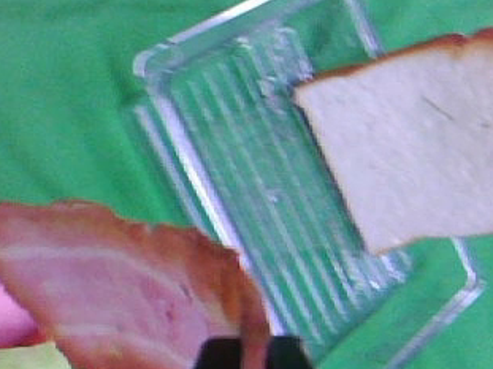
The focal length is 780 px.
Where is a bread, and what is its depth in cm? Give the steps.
Pixel: (447, 138)
Edge pixels: (415, 44), (475, 235)
Apparent size = √((475 − 415)² + (235 − 44)²) = 200 px
Real size ≈ 10.0 cm
Distance from the camera = focal length × real size / apparent size = 780 × 10.0 / 200 = 39.0 cm
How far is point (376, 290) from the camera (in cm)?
44.9
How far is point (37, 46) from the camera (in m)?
0.351
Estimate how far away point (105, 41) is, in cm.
37.1
